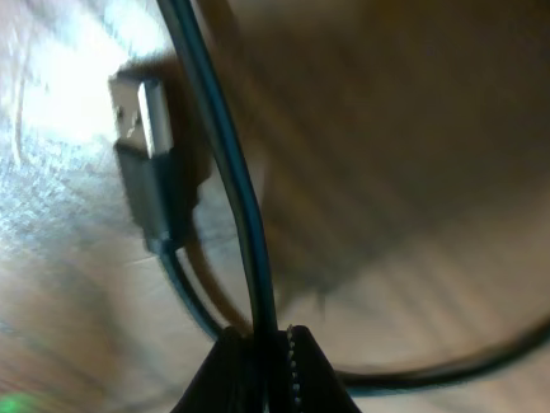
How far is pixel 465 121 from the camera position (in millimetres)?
85

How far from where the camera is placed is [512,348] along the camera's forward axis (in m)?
0.128

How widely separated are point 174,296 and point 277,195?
4.1 centimetres

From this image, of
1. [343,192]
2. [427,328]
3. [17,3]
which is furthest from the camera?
[427,328]

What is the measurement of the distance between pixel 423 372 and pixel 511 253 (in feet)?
0.166

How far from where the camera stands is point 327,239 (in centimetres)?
10.0

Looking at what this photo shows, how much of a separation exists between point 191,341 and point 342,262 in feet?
0.164

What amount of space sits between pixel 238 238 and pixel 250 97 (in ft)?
0.100

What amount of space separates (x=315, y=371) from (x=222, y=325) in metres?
0.050

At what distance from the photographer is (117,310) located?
0.110 metres

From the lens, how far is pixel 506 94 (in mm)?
83

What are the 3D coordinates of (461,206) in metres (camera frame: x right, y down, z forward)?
(0.044, 0.000, 0.097)

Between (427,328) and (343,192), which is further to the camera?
(427,328)

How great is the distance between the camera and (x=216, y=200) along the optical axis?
93 millimetres

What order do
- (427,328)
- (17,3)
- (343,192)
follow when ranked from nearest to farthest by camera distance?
1. (17,3)
2. (343,192)
3. (427,328)

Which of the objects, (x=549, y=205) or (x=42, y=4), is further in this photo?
(x=549, y=205)

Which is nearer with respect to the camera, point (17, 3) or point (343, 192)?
point (17, 3)

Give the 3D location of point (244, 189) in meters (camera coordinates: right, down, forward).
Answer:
(-0.006, -0.003, 0.085)

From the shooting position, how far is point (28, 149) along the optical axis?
0.084 meters

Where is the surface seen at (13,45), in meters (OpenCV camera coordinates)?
(-0.047, -0.029, 0.073)

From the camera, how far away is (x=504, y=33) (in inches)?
3.00

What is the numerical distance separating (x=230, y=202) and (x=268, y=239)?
0.017 metres

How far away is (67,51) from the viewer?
74 mm
